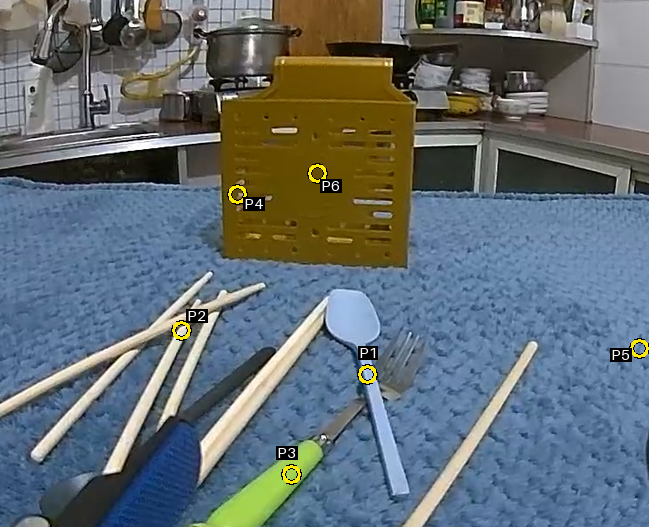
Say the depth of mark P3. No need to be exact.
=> 202mm
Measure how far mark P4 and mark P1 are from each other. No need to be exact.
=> 212mm
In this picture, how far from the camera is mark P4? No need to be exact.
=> 425mm
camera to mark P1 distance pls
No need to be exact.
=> 268mm
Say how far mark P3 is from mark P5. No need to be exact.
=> 227mm
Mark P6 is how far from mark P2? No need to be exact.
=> 163mm
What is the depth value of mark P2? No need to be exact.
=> 317mm
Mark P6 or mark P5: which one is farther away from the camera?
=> Mark P6
